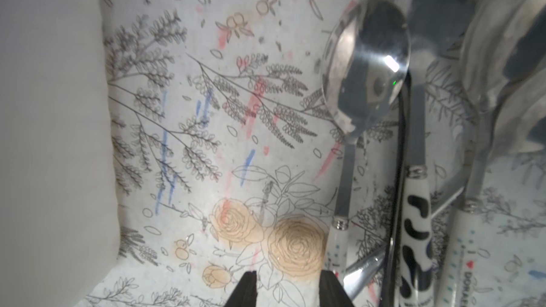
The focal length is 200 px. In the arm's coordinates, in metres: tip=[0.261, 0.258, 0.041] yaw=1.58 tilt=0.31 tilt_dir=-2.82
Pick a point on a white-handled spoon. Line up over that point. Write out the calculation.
White-handled spoon: at (364, 63)
Going straight down, the gripper lands at: (293, 248)
Error right in the image ≈ 0.029 m
Error up in the image ≈ 0.090 m
Image right, in the arm's axes = (cos(yaw), sin(yaw)) = (cos(1.58), sin(1.58)) = (-0.009, 1.000)
Image up, in the arm's axes = (-sin(yaw), cos(yaw)) = (-1.000, -0.009)
Move = error right · image right + error up · image up = 0.029 · (-0.009, 1.000) + 0.090 · (-1.000, -0.009) = (-0.090, 0.028) m
Goal = tip + move = (0.261, 0.258) + (-0.090, 0.028) = (0.171, 0.286) m
Length of the move = √((-0.090)² + 0.028²) = 0.094 m
Lined up to begin with (within 0.02 m)? 0.094 ≥ 0.02, so no
